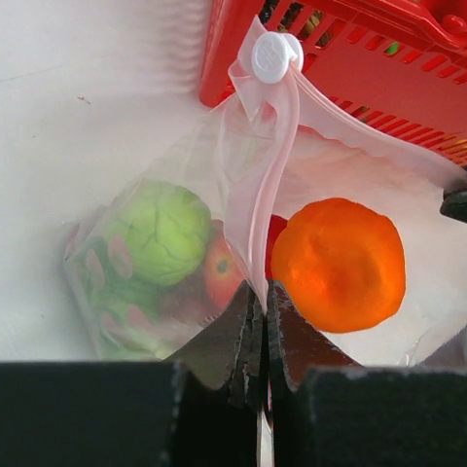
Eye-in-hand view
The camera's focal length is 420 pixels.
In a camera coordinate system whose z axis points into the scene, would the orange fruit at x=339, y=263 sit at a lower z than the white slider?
No
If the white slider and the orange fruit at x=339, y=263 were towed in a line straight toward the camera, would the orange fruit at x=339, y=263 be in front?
No
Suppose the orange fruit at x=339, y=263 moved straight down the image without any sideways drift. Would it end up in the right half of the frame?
Yes
